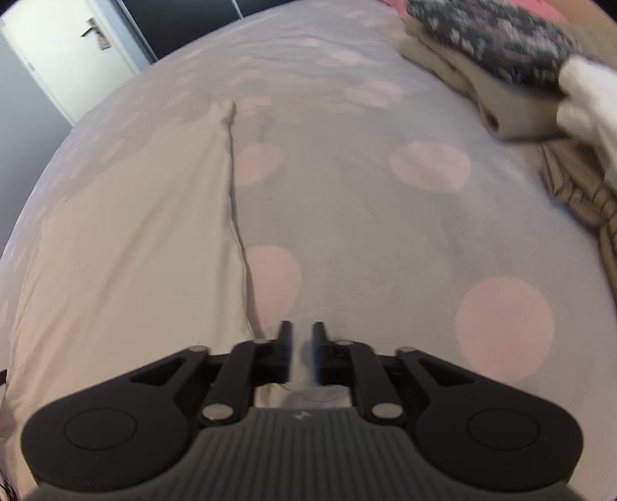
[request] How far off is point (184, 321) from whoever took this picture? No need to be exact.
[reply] 0.21 m
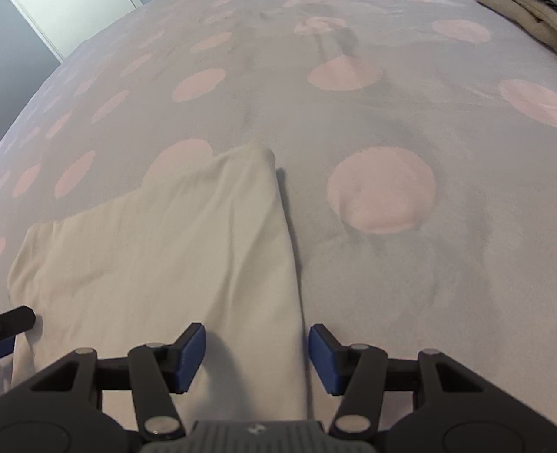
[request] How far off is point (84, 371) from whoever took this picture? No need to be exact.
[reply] 0.07 m
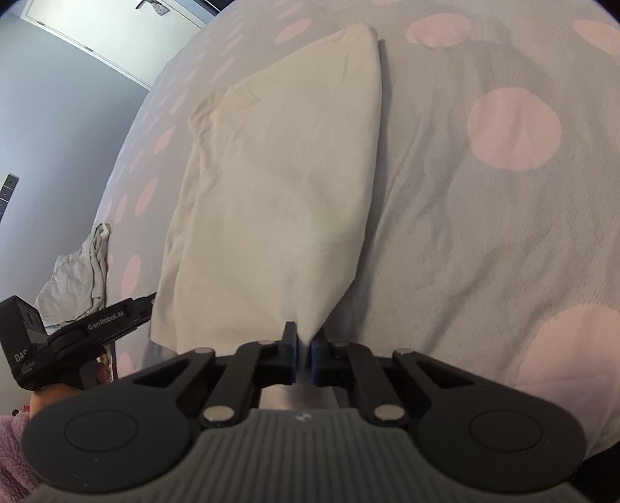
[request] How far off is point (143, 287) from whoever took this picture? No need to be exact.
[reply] 0.34 m
